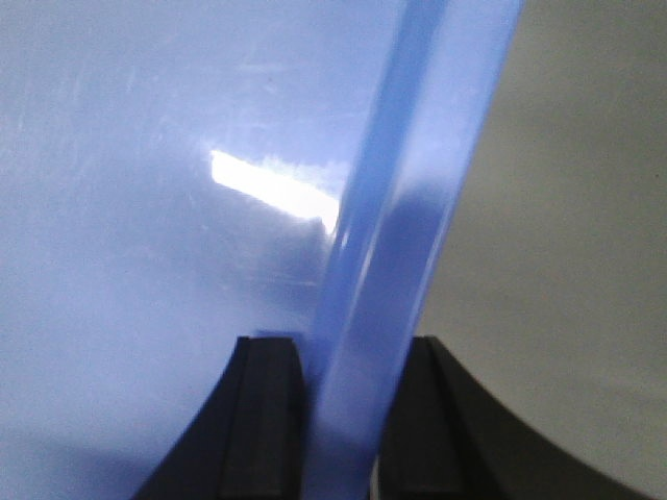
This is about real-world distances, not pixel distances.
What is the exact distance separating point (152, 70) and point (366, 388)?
0.091 m

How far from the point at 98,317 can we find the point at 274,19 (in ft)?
0.284

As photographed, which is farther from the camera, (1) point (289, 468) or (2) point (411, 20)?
(2) point (411, 20)

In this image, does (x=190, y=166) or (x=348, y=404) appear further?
(x=190, y=166)

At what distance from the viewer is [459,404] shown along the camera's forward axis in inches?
3.19

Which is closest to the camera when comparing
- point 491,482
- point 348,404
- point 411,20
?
point 491,482

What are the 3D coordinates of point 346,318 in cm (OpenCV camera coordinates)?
(0.3, 1.7, 10.4)

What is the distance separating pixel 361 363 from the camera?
96mm

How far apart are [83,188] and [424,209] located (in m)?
0.085

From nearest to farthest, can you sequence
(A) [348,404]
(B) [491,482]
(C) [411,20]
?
1. (B) [491,482]
2. (A) [348,404]
3. (C) [411,20]

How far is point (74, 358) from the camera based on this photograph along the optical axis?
0.431 feet

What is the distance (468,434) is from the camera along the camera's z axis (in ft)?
0.241

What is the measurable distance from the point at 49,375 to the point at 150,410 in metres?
0.027

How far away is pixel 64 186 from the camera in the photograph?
5.09 inches

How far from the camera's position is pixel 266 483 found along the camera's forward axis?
6.9 centimetres

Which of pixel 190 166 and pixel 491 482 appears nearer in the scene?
pixel 491 482

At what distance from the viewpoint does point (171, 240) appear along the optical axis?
0.428 ft

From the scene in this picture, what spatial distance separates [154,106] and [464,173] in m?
0.078

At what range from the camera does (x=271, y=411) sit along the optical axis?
83 mm

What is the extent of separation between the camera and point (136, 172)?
0.129 meters

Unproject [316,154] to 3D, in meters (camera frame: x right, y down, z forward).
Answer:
(-0.004, -0.020, 0.129)

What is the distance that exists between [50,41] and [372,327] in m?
0.104

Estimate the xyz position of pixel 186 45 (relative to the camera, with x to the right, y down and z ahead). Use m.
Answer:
(-0.036, -0.046, 0.127)
